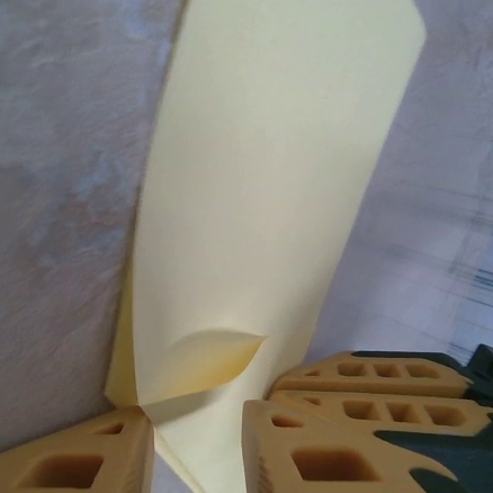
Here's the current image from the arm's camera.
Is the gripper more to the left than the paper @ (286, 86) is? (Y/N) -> Y
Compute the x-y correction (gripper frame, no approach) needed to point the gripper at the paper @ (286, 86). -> Go 21 mm to the right and 64 mm up.
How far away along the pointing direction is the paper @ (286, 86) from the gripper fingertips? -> Looks like 40 mm.
